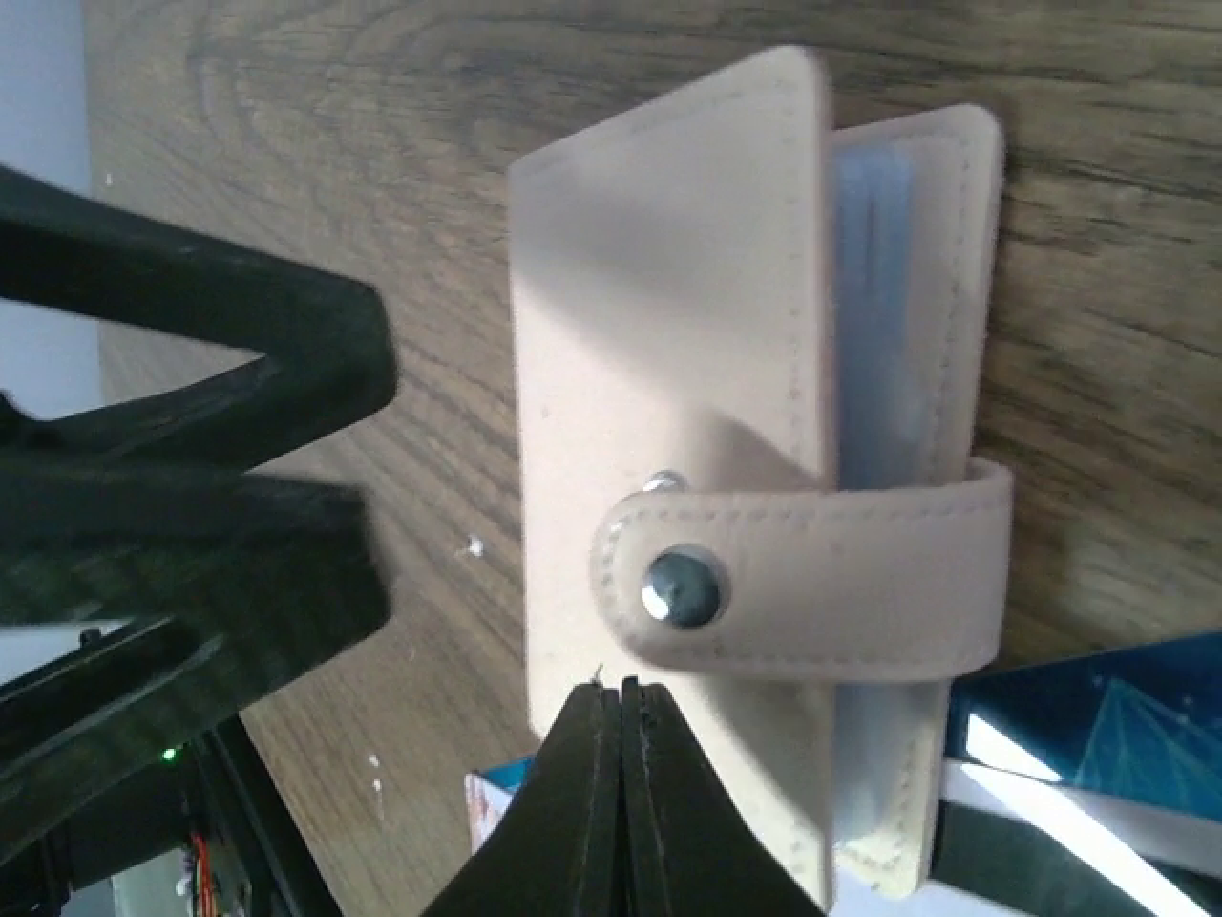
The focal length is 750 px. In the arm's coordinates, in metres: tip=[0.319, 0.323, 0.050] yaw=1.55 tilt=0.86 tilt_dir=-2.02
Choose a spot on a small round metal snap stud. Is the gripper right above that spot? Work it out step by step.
Small round metal snap stud: at (684, 593)
Spot straight below the gripper: (680, 700)
Gap right in the image ≈ 0.011 m
Gap up in the image ≈ 0.020 m
Image right, in the arm's axes = (cos(yaw), sin(yaw)) = (cos(1.55), sin(1.55)) = (0.021, 1.000)
Image up, in the arm's axes = (-sin(yaw), cos(yaw)) = (-1.000, 0.021)
Move = gap right × image right + gap up × image up = 0.011 × (0.021, 1.000) + 0.020 × (-1.000, 0.021) = (-0.020, 0.011) m
Goal = tip + move = (0.319, 0.323) + (-0.020, 0.011) = (0.299, 0.334) m
Length of the move = √((-0.020)² + 0.011²) = 0.023 m
Lined up (within 0.02 m)? 0.023 ≥ 0.02, so no
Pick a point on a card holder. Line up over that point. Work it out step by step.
Card holder: at (697, 237)
Spot straight below the gripper: (680, 700)
Gap right in the image ≈ 0.004 m
Gap up in the image ≈ 0.062 m
Image right, in the arm's axes = (cos(yaw), sin(yaw)) = (cos(1.55), sin(1.55)) = (0.021, 1.000)
Image up, in the arm's axes = (-sin(yaw), cos(yaw)) = (-1.000, 0.021)
Move = gap right × image right + gap up × image up = 0.004 × (0.021, 1.000) + 0.062 × (-1.000, 0.021) = (-0.062, 0.005) m
Goal = tip + move = (0.319, 0.323) + (-0.062, 0.005) = (0.257, 0.328) m
Length of the move = √((-0.062)² + 0.005²) = 0.062 m
Already lined up (within 0.02 m)? 0.062 ≥ 0.02, so no
